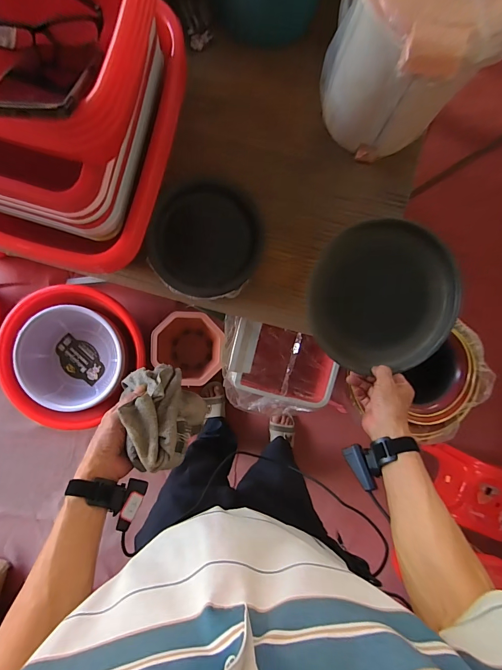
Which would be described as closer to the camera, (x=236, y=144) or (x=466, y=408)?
(x=236, y=144)

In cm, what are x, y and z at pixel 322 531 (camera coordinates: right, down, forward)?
(12.4, 35.1, 57.8)

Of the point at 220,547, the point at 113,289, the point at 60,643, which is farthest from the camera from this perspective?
the point at 113,289

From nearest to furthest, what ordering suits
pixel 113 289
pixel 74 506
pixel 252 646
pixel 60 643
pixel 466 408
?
pixel 252 646 < pixel 60 643 < pixel 74 506 < pixel 466 408 < pixel 113 289

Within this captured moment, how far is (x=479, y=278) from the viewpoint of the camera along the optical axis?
1.64m

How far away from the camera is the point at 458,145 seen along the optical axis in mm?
1365

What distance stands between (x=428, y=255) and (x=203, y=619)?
59.0cm

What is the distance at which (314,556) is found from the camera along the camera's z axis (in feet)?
1.14

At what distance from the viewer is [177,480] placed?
26.64 inches

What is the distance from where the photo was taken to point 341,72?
1.950 ft

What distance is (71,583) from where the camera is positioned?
347 mm

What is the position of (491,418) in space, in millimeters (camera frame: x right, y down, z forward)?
(1171, 424, 1712)

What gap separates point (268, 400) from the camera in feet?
2.88

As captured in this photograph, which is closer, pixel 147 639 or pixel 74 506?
pixel 147 639

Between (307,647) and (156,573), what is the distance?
173 millimetres

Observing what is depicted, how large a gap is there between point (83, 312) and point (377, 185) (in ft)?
3.20

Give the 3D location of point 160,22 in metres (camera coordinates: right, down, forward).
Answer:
(-0.143, -0.474, 0.556)

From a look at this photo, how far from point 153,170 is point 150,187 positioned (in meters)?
0.03

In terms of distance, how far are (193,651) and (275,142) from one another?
78.0cm

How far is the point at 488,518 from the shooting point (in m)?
1.17

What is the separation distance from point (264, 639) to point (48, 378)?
1.19 meters

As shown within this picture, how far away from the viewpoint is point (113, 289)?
1.23 metres

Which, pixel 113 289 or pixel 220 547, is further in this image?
pixel 113 289
